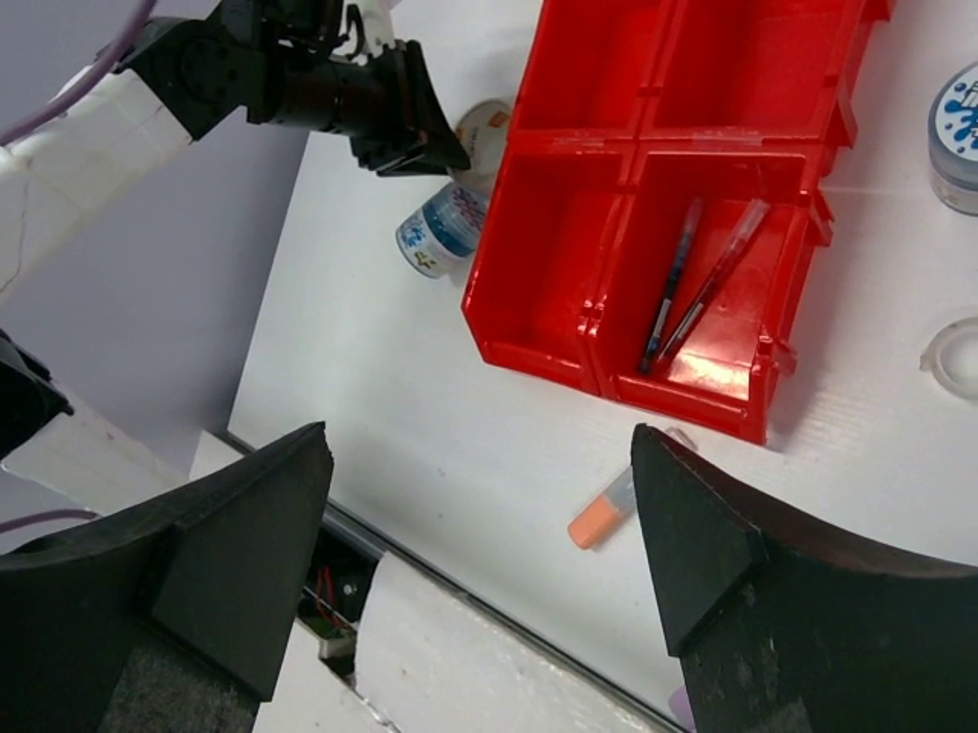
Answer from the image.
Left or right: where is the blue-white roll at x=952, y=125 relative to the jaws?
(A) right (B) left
(A) right
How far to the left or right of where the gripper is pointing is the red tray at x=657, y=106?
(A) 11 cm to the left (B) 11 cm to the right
(B) 11 cm to the right
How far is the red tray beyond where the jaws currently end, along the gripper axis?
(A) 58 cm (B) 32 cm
(B) 32 cm
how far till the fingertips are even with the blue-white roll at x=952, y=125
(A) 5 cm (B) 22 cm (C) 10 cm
(B) 22 cm
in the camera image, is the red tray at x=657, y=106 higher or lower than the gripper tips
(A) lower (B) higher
(B) higher
